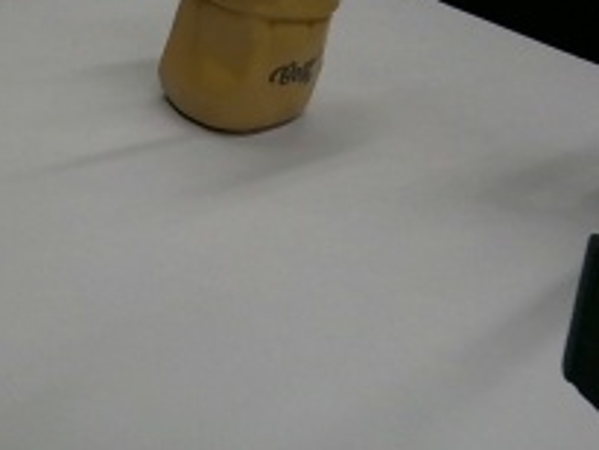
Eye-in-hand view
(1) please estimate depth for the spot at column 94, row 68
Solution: around 342 mm
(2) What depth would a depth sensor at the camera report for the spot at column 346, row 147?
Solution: around 336 mm
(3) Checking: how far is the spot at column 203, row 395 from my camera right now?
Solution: around 183 mm
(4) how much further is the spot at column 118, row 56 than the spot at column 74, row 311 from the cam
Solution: around 167 mm
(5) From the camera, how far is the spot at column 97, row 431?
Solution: around 163 mm
